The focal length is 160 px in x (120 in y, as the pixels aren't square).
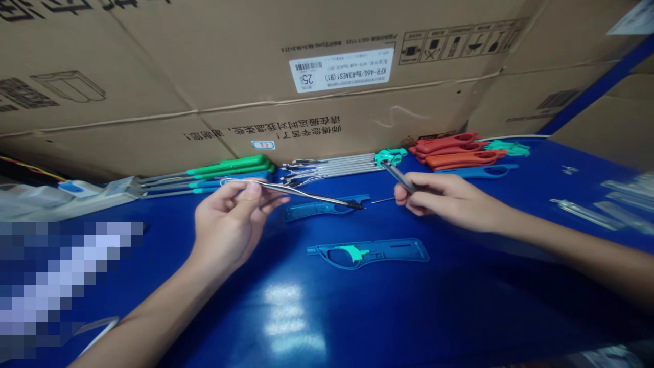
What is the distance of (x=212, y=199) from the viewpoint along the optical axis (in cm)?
17.5

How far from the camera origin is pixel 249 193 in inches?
6.97

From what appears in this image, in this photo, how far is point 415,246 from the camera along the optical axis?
0.22m

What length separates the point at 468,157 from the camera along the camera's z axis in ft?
1.03

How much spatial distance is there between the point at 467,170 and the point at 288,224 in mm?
351

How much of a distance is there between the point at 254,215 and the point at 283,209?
7.7 cm

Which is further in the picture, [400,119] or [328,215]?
[400,119]

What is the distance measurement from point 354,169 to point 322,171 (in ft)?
0.23

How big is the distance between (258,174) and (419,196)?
0.951 ft

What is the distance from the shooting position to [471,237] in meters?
0.23

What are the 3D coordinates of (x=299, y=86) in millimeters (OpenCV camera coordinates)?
(-50, -195, 248)

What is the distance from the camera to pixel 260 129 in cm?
30.6

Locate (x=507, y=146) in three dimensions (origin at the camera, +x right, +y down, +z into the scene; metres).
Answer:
(0.394, -0.112, 0.371)

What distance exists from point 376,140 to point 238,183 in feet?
0.98

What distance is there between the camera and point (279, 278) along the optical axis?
0.690 ft

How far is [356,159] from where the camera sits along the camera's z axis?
14.85 inches

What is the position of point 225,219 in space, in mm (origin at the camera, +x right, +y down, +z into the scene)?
(-100, 44, 153)

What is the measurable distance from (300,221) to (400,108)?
322 mm

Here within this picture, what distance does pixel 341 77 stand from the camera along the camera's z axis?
0.24 metres
